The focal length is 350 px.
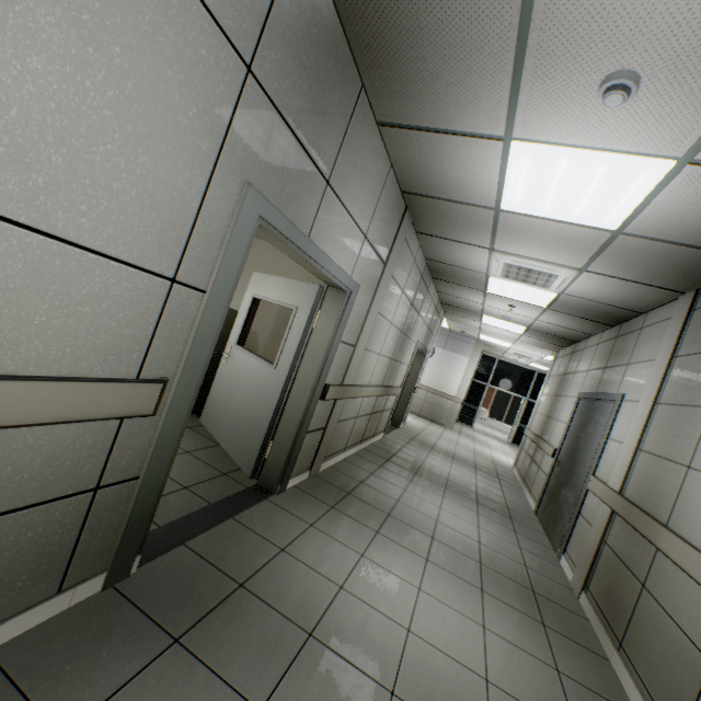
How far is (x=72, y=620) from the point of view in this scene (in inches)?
62.6

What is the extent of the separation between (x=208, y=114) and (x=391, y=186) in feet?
7.56

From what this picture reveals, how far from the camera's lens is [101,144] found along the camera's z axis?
1.16 m

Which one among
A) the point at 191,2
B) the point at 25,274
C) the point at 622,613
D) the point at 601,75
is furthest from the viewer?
the point at 622,613

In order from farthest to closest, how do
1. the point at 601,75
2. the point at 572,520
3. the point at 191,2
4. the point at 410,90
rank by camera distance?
the point at 572,520 > the point at 410,90 > the point at 601,75 > the point at 191,2

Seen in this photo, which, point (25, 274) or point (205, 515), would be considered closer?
point (25, 274)

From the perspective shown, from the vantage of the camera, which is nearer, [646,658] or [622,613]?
[646,658]

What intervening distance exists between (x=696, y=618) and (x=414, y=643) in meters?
1.71

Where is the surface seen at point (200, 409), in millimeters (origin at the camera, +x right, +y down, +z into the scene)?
(-1956, 767, 4586)

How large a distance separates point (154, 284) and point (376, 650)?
231 cm

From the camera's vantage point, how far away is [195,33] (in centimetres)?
131

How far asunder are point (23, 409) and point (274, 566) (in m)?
1.87

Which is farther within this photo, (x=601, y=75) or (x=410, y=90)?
(x=410, y=90)

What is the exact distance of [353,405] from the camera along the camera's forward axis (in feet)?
15.6

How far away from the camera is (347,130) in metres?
2.43

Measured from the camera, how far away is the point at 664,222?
265 cm

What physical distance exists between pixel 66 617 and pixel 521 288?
5768 mm

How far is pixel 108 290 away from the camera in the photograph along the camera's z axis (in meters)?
1.34

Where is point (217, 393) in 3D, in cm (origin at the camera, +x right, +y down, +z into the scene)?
(-164, 53, 431)

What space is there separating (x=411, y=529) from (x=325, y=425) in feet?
4.66

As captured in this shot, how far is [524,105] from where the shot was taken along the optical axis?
208cm

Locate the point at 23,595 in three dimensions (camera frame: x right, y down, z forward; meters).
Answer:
(-1.34, 1.01, 1.44)

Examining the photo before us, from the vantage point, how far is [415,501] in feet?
14.9
